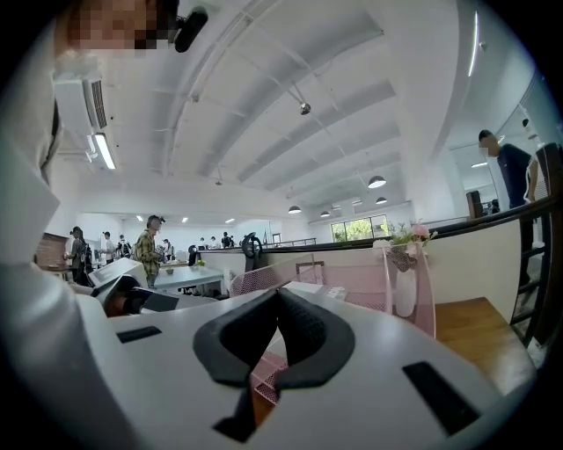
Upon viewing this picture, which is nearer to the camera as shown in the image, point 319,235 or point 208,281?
point 208,281

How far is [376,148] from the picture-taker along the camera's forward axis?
3.279m

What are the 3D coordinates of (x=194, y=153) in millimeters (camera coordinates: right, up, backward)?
(-2313, 1868, -2970)

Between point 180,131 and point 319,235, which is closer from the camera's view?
point 180,131

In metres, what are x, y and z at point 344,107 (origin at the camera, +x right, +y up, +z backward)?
(1.368, 2.465, -2.140)

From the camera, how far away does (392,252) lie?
1.085 feet

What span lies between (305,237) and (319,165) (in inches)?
117.05

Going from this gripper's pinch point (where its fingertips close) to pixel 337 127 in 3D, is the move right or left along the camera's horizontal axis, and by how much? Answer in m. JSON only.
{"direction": "right", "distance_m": 1.404}

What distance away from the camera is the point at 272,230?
572.8 cm

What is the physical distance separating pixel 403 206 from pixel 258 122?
6111 mm

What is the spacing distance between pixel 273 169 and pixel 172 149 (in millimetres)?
3136

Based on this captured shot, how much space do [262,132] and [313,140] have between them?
138.2 centimetres

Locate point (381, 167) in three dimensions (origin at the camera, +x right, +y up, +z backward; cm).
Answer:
(384.9, 210.5, -412.5)

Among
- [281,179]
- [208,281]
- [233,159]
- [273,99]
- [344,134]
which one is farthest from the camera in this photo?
[281,179]

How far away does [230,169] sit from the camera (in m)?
4.208

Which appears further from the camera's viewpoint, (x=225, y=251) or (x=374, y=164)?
(x=374, y=164)

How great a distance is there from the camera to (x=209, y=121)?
2191mm

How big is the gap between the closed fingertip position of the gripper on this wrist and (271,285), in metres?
0.193

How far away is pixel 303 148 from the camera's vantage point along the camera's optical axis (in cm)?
356.3

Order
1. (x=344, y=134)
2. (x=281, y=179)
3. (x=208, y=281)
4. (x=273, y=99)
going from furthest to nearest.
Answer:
1. (x=281, y=179)
2. (x=344, y=134)
3. (x=273, y=99)
4. (x=208, y=281)

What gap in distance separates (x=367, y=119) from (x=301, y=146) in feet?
6.125

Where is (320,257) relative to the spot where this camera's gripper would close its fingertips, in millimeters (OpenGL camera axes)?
(221, -138, -571)

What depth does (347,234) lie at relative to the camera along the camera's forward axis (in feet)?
17.780

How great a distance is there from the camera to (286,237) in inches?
216.38

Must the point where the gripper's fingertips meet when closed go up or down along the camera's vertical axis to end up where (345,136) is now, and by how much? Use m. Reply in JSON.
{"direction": "up", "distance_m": 2.382}

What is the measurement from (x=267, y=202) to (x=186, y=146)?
3.712m

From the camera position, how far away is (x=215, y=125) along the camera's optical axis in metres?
2.338
